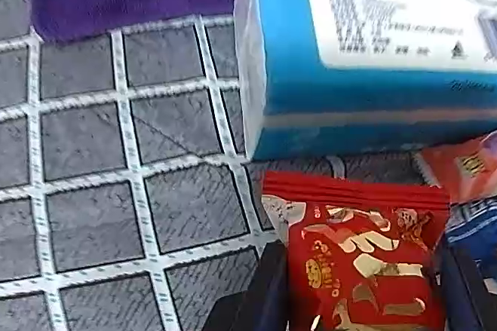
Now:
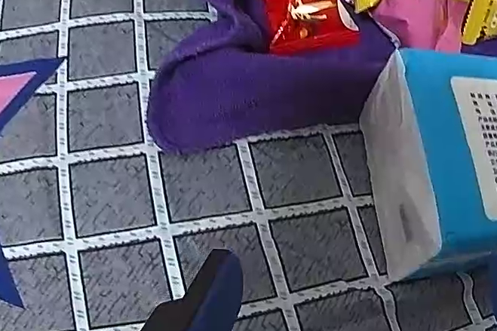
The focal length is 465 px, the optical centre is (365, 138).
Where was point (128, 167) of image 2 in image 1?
[13, 58]
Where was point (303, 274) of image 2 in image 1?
[155, 148]
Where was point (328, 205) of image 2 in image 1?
[190, 85]
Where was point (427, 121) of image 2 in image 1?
out of view
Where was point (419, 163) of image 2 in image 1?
[255, 16]
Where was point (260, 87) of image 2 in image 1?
out of view
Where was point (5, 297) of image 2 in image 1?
out of view
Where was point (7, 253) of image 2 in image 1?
out of view
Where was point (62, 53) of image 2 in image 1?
out of view
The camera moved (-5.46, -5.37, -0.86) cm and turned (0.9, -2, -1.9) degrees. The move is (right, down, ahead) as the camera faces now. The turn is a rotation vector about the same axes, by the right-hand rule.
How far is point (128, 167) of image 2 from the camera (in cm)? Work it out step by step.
Same point in image 1: (13, 58)
Lens distortion: too large to triangulate
Estimated depth ≈ 18.6 cm
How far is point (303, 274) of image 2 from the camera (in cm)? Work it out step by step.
Same point in image 1: (155, 148)
Lens distortion: too large to triangulate
Estimated depth ≈ 19.2 cm
